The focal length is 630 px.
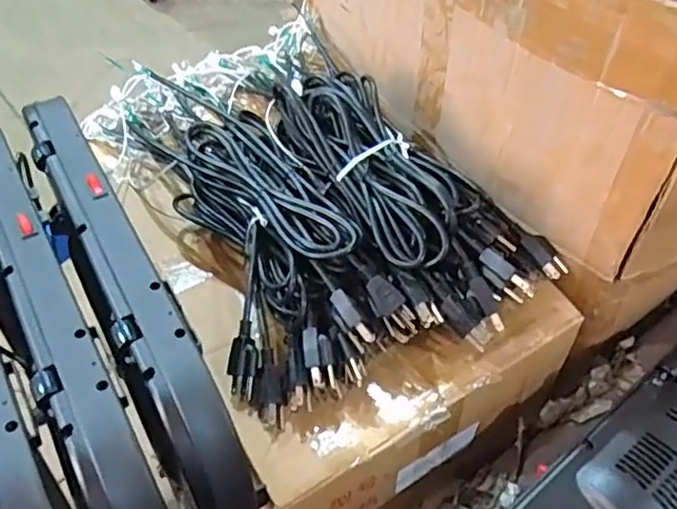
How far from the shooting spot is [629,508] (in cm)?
51.8

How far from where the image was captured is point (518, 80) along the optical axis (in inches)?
21.93

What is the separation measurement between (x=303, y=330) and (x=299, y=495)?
0.136m

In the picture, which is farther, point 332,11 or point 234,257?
point 332,11

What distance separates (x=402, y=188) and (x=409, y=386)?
18.6 centimetres

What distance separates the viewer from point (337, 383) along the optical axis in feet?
1.833

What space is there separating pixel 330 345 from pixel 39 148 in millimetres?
329

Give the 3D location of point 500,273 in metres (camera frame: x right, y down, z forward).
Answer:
(0.146, 0.017, 0.566)

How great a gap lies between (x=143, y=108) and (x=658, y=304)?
657 mm

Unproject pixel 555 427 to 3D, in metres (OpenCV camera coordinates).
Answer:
(0.214, 0.171, 0.622)

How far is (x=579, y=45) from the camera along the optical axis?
1.603 ft

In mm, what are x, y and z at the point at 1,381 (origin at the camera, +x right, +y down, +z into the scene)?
(-240, 90, 450)

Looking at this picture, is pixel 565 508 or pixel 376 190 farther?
pixel 376 190

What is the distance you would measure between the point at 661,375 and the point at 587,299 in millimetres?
101

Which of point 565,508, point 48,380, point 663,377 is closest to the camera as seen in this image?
point 48,380

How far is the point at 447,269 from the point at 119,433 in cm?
31.0

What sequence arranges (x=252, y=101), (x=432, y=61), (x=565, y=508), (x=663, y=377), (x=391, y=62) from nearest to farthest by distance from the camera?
(x=565, y=508)
(x=663, y=377)
(x=432, y=61)
(x=391, y=62)
(x=252, y=101)

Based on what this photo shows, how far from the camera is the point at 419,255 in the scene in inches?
22.20

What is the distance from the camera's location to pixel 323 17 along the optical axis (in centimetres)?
82.1

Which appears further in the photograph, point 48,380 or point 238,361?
point 238,361

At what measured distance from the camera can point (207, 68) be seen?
851mm

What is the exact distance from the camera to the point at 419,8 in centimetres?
63.5

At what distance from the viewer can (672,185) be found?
50.1 cm
